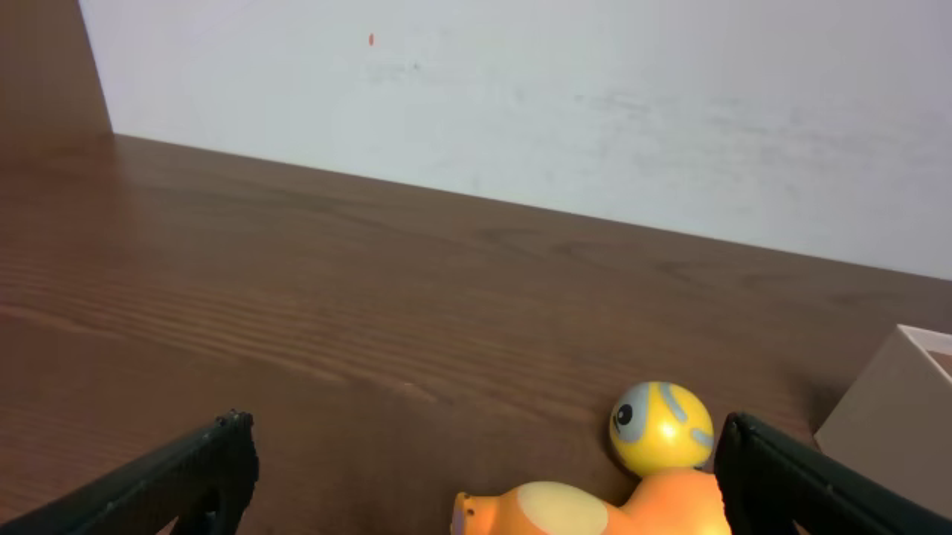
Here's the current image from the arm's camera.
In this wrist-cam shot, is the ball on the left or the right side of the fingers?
right

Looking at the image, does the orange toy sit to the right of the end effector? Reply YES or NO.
YES

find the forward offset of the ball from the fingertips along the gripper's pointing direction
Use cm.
roughly 12.9 centimeters

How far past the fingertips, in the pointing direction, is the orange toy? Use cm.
roughly 7.4 centimeters

